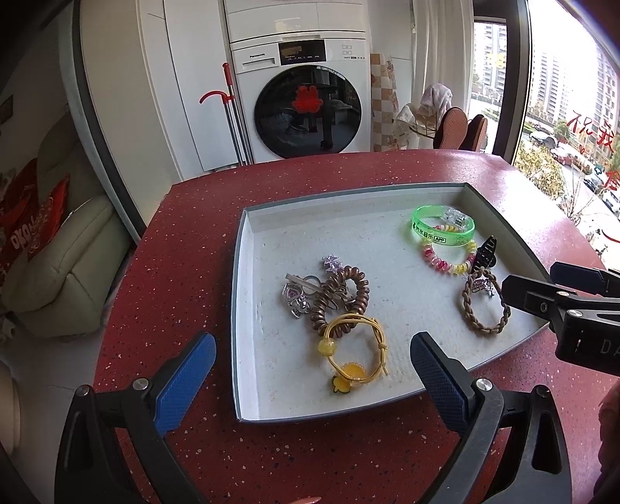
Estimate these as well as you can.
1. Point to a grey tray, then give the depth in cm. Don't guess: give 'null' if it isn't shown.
column 242, row 310, 18 cm
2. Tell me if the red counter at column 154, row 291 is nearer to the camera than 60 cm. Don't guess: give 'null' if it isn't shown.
yes
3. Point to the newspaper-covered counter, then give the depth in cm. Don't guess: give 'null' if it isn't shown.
null
